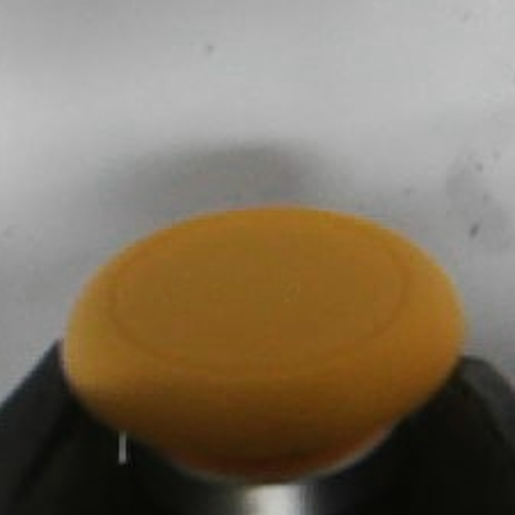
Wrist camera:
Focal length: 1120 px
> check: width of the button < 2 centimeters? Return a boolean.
false
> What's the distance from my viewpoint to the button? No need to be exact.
That's 10 centimeters.
